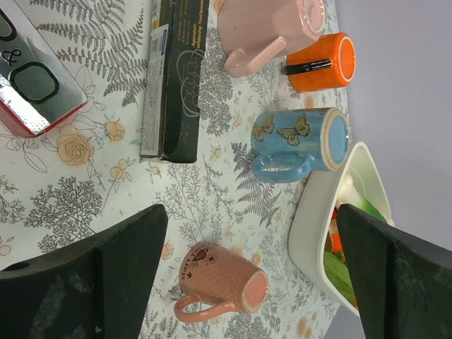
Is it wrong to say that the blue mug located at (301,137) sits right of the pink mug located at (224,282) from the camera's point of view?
No

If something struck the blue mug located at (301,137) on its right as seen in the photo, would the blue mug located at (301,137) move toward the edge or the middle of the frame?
The middle

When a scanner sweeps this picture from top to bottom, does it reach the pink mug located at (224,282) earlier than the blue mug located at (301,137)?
No

